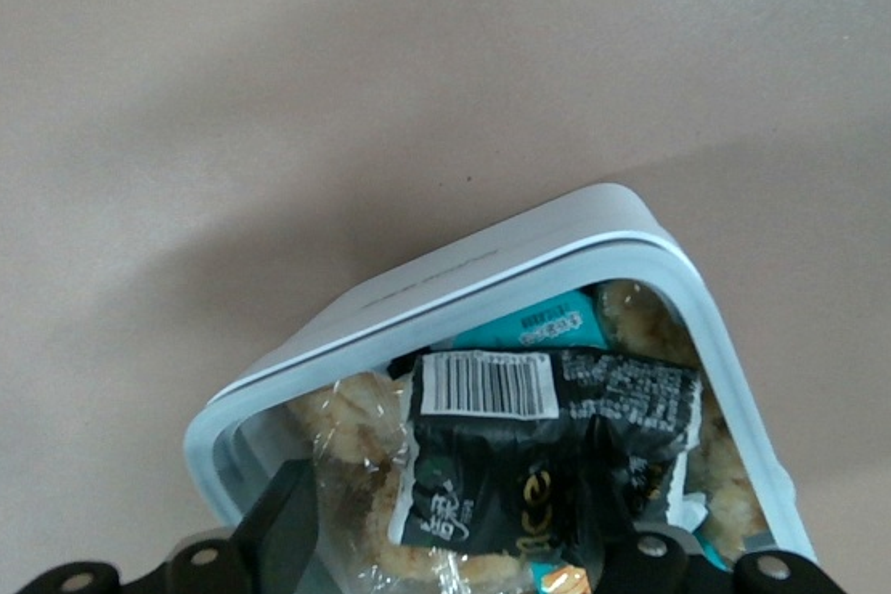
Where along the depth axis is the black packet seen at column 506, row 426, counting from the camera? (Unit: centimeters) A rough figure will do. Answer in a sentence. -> The camera is 15 cm from the black packet seen at column 506, row 426.
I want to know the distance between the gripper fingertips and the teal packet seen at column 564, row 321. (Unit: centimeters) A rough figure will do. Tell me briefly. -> Something like 5 cm.
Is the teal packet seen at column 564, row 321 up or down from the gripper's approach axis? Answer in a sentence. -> In the tool frame, pointing straight at the teal packet seen at column 564, row 321 requires the gripper to move up.
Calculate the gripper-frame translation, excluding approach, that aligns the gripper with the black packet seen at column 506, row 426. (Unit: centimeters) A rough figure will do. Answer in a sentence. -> The offset is 2 cm to the right and 2 cm up.
